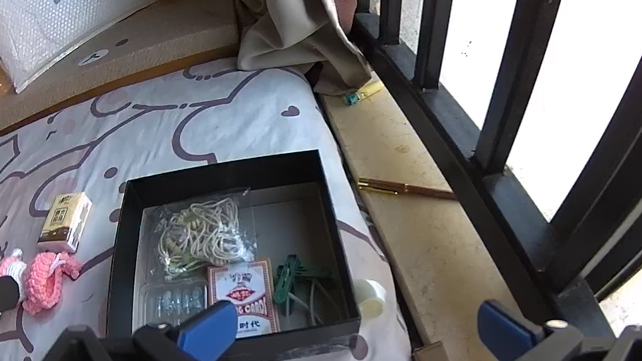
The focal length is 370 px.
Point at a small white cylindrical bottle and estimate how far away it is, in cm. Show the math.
Pixel: (371, 297)
Endpoints: (365, 279), (377, 317)
Size in pixels = sqrt((377 - 365)^2 + (317 - 279)^2) = 40 px
Actual size: about 3.6 cm
Depth = focal length * actual size / size in pixels = 370 * 3.6 / 40 = 33.3 cm
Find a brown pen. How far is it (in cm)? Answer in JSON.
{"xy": [405, 188], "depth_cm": 47.5}
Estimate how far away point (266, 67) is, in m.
0.561
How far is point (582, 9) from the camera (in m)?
0.215
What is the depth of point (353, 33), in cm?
57.2
